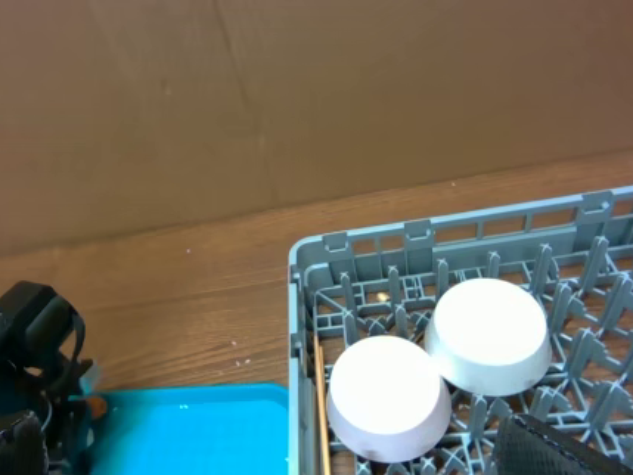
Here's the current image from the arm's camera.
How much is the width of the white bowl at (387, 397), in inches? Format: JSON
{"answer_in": 4.2}
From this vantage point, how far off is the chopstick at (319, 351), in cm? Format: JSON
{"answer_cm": 55.7}
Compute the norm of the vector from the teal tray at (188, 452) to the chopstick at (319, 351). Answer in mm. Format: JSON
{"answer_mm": 186}
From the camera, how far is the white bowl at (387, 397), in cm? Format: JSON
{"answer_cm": 42.3}
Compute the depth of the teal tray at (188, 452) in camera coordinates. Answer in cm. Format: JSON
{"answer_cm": 53.6}
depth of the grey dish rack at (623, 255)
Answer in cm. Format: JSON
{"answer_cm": 54.9}
